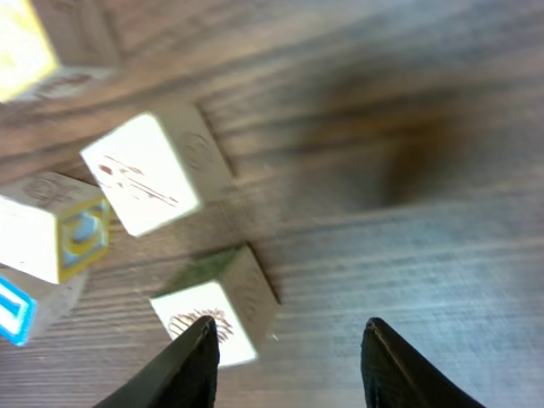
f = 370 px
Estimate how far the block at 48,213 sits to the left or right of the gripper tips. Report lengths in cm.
8.2 cm left.
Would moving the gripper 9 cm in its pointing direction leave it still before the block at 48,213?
No.
